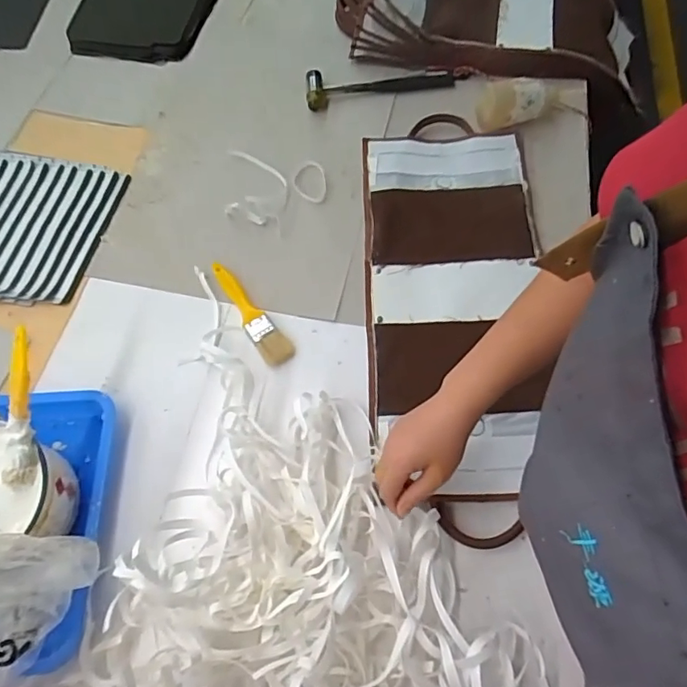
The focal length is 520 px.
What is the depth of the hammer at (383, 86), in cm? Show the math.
Edges: (306, 86), (453, 86)
Real span across the view ≈ 24.2 cm
Apparent span = 453 - 306 = 147 px
Distance = focal length · real span / apparent span = 520 · 24.2 / 147 = 85.6 cm
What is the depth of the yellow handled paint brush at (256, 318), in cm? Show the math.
Edges: (211, 266), (291, 359)
Real span across the view ≈ 15.9 cm
Apparent span = √((291 - 211)² + (359 - 266)²) = 123 px
Distance = focal length · real span / apparent span = 520 · 15.9 / 123 = 67.2 cm
